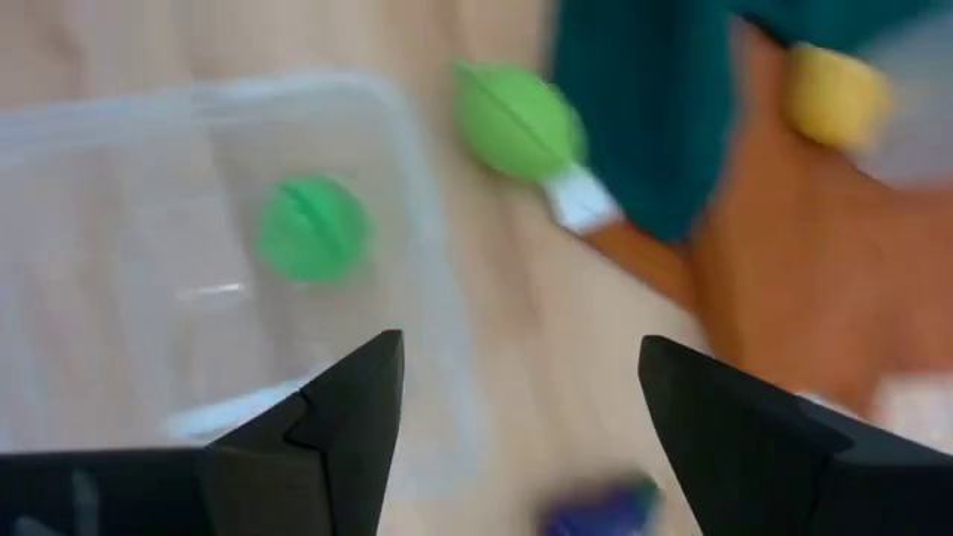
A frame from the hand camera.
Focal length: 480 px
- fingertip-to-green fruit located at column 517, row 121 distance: 14.6 cm
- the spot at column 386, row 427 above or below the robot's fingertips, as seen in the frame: below
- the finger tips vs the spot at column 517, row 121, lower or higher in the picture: lower
